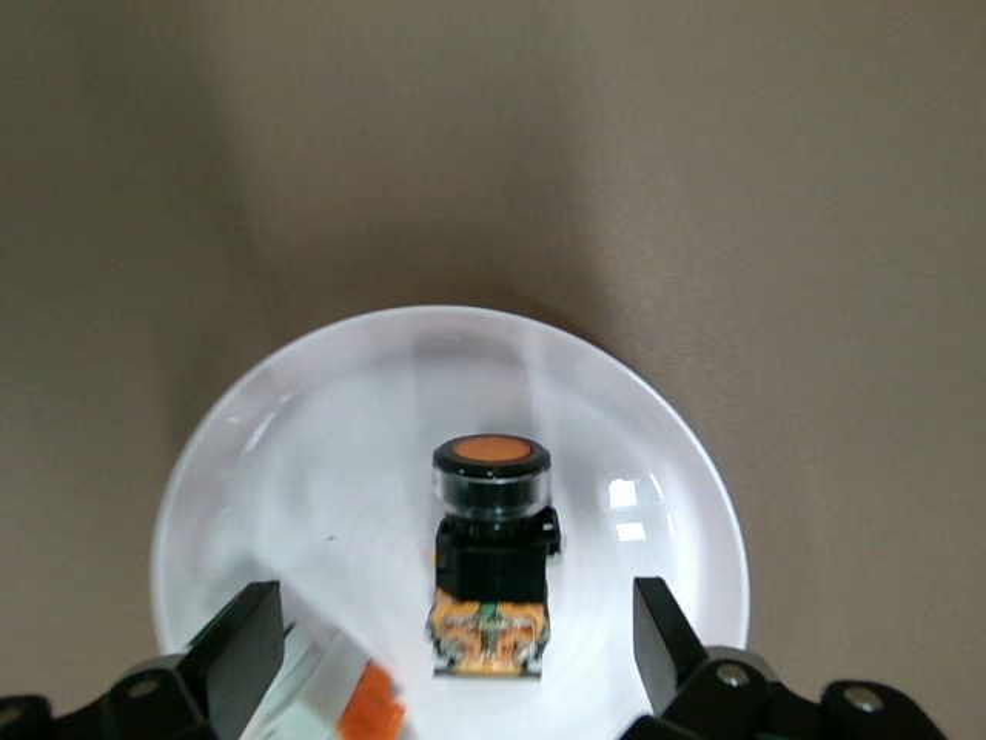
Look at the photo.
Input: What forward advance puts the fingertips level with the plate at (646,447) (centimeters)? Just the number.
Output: 2.3
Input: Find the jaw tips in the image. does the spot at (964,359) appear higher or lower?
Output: higher
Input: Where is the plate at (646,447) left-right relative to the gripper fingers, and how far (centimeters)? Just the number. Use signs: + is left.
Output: -5.7
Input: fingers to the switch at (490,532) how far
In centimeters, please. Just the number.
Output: 1.8
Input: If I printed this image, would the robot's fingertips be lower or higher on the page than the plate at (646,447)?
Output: lower
